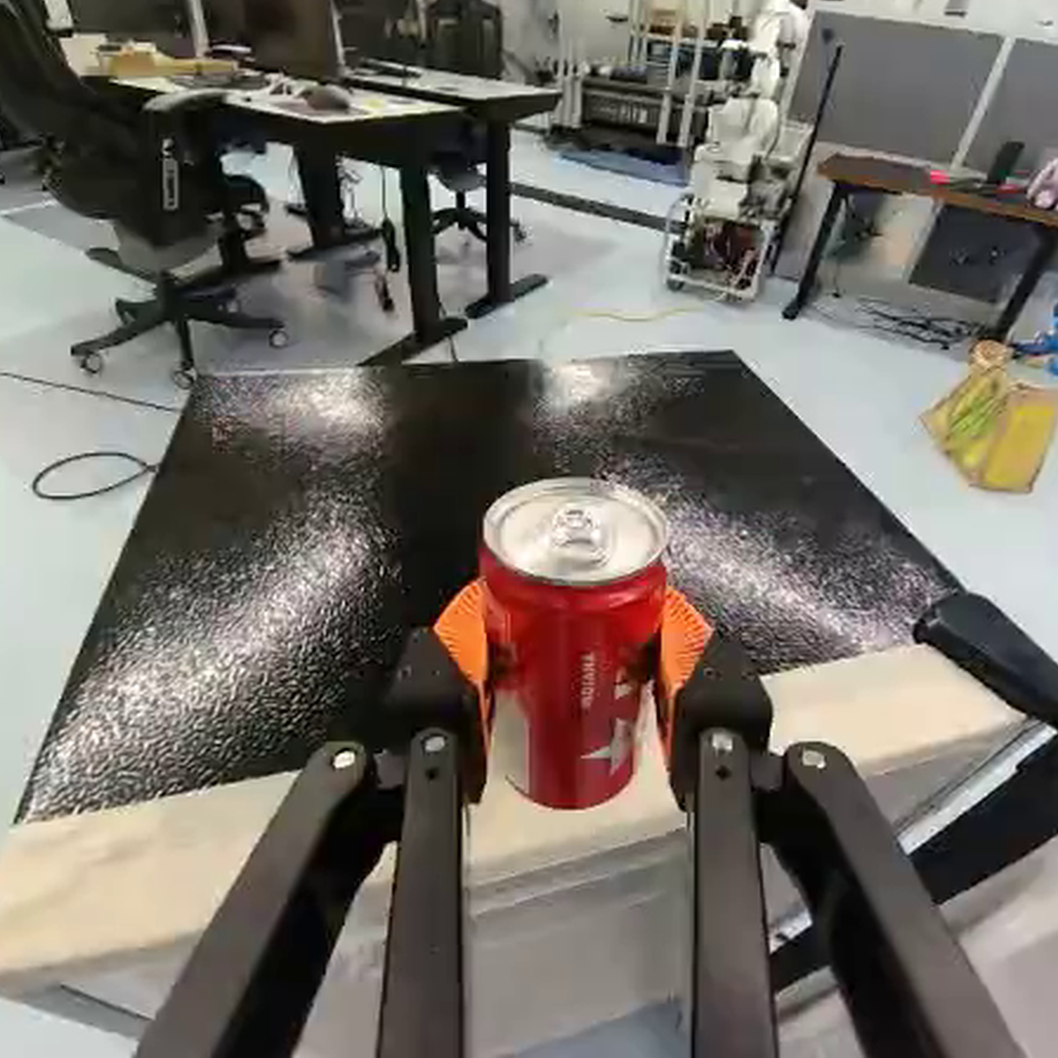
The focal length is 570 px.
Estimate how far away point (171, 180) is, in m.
1.450
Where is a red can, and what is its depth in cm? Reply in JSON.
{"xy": [577, 693], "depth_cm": 17.5}
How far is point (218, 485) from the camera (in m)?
0.344
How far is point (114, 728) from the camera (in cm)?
23.2
